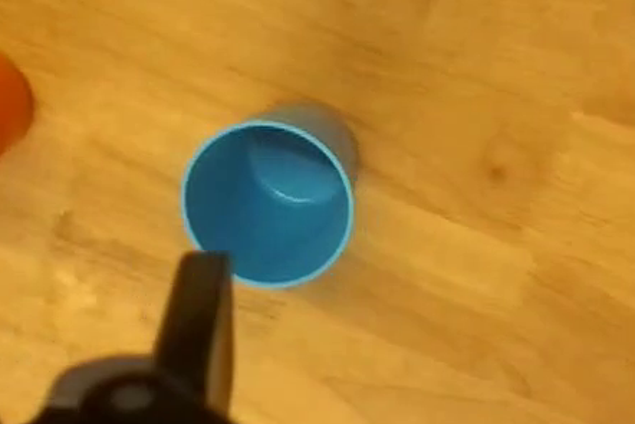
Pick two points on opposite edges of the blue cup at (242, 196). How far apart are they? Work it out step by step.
Real size ≈ 8.8 cm
Edges: (181, 196), (352, 196)
Apparent size = 352 - 181 = 171 px
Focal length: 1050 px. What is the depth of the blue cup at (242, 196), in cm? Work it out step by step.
Depth = focal length * real size / apparent size = 1050 * 8.8 / 171 = 54.0 cm
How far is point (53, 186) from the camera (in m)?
0.572
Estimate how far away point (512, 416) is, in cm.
56.3
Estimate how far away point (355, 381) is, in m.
0.574
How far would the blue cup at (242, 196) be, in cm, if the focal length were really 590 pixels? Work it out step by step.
Depth = focal length * real size / apparent size = 590 * 8.8 / 171 = 30.4 cm
